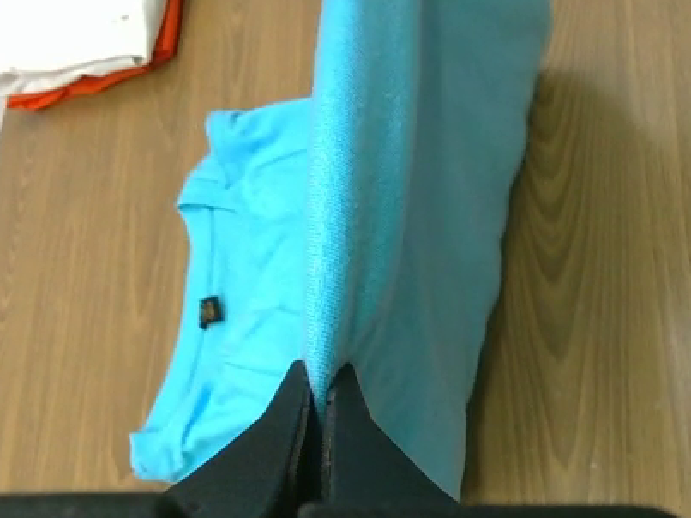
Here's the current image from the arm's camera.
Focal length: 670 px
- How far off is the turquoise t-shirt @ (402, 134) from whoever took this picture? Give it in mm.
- Looks like 146 mm.
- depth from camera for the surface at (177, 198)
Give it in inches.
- 18.4 in, roughly.
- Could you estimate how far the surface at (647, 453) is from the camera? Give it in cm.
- Around 26.3 cm.
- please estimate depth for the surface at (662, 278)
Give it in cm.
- The surface at (662, 278) sits about 28.0 cm away.
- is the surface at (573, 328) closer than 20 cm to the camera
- No
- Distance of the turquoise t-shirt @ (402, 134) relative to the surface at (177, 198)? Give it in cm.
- My estimate is 34.7 cm.
